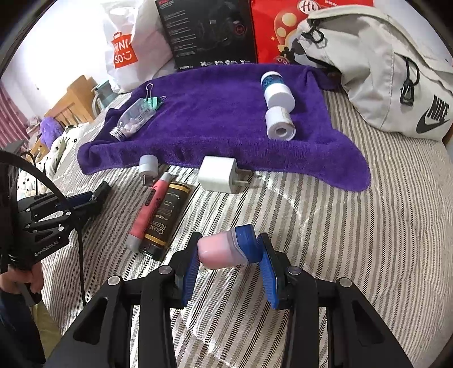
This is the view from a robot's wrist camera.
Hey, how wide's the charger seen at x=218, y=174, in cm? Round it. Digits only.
3
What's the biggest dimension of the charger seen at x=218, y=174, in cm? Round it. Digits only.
5
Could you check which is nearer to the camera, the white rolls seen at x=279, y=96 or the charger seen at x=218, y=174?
charger
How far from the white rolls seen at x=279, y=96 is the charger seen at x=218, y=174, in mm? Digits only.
124
